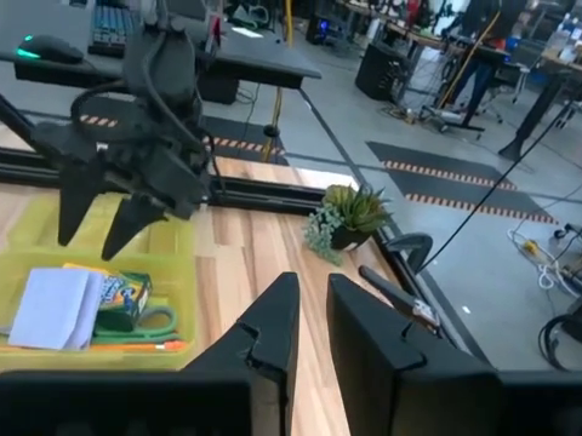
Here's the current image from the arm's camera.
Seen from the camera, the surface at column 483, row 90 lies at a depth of 4.408 metres.
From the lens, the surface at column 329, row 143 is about 3.404 metres away.
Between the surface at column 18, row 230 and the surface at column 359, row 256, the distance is 0.497 metres.
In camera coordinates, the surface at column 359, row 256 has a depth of 0.667 metres.
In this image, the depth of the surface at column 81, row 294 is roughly 0.385 metres.
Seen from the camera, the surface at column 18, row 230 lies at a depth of 0.485 metres.
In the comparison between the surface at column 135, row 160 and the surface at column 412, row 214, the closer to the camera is the surface at column 135, row 160.
